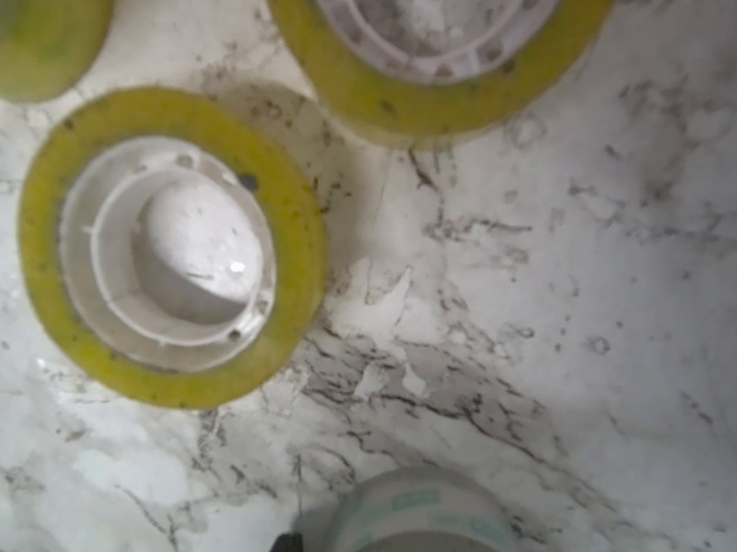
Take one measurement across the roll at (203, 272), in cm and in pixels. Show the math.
Actual span ≈ 4.9 cm
Edges: (31, 164), (303, 335)
Apparent span = sqrt((303 - 31)^2 + (335 - 164)^2) = 321 px
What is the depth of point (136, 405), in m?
0.092
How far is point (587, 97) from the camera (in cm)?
7.1
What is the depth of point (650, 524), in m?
0.092
